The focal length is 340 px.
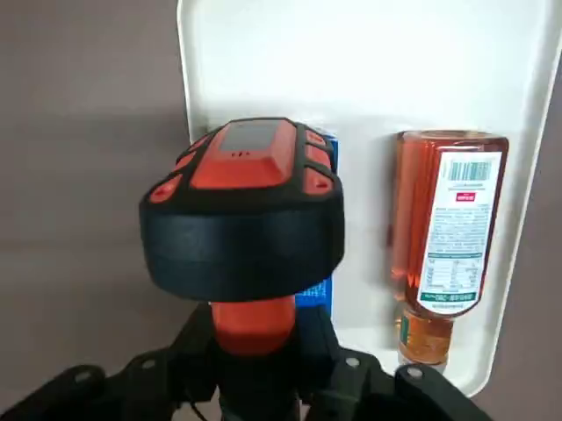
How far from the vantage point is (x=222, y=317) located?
4.27 inches

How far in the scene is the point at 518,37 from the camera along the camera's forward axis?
0.238 meters

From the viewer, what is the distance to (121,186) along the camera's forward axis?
28.5 cm

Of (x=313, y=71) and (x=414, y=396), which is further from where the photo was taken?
(x=313, y=71)

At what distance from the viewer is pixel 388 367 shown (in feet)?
1.100

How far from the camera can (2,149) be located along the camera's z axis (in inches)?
10.99

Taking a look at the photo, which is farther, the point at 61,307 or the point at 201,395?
the point at 61,307

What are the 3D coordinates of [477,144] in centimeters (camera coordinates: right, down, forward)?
(11.9, -4.3, 20.7)

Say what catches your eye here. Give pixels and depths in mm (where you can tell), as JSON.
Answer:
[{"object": "tray", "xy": [351, 71], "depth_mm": 249}, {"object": "scanner", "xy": [244, 211]}]

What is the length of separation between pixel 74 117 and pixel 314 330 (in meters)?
0.260

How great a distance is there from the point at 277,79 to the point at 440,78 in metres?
0.120

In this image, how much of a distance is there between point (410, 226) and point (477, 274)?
0.055 metres

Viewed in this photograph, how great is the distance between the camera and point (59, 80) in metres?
0.259

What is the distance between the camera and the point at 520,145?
0.859 feet

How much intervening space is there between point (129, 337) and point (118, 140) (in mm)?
193

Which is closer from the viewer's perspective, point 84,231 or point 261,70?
point 261,70

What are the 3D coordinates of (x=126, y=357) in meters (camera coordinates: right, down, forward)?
(-0.161, 0.146, 0.343)

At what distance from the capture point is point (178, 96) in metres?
0.261
